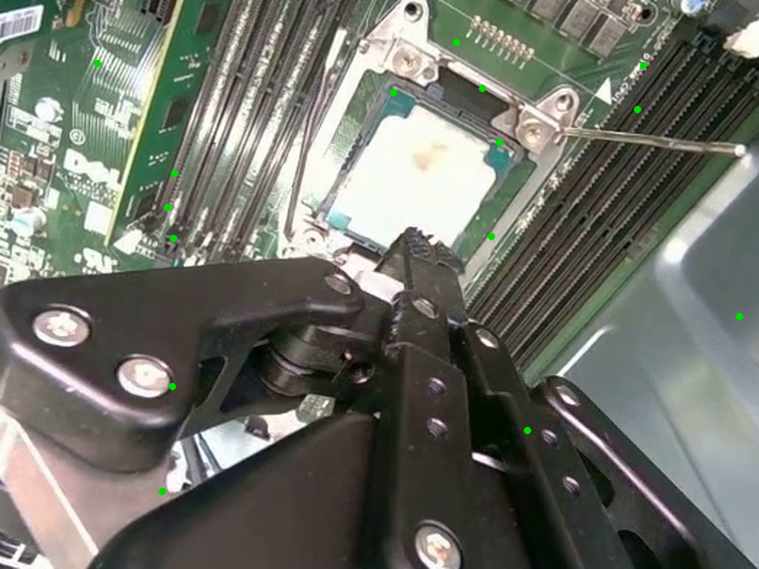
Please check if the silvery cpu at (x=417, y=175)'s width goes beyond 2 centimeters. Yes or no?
Yes.

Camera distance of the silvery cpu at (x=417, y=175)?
Approx. 19.1 centimeters.

